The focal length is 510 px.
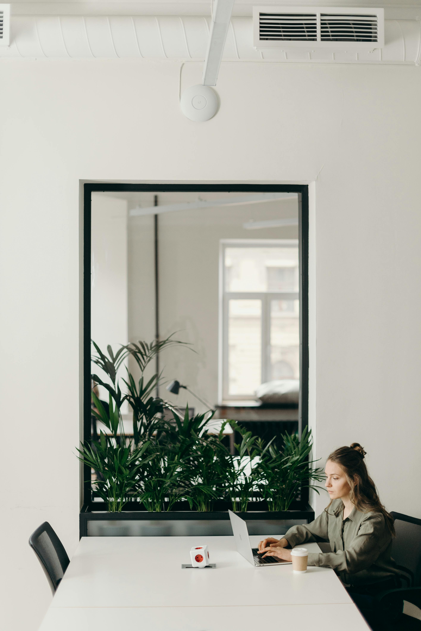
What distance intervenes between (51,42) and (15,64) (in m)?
0.39

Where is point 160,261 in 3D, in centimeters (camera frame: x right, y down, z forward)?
(-31, -33, 319)

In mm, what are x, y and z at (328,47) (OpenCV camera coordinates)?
(606, -1379, 2641)

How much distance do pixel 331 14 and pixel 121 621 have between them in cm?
294

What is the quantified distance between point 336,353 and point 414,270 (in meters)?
0.67

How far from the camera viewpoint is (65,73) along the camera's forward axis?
9.75ft

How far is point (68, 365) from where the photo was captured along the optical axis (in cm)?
297

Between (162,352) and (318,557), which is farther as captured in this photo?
(162,352)

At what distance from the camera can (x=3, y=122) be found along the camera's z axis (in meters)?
2.96

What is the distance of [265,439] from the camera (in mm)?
3170

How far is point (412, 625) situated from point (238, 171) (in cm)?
244

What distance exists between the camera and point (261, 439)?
3.17 meters

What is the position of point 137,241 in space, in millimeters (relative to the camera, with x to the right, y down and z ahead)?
(-453, -463, 3189)

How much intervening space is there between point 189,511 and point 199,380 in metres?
0.76

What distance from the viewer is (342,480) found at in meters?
2.45

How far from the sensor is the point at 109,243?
3.17m

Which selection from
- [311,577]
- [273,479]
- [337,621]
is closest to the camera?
[337,621]

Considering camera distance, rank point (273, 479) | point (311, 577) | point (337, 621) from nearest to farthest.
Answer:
point (337, 621) → point (311, 577) → point (273, 479)

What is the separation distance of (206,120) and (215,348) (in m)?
1.36

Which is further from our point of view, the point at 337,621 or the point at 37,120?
the point at 37,120

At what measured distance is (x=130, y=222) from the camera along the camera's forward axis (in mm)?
3178

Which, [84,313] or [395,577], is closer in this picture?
[395,577]

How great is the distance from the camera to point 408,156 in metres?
3.02
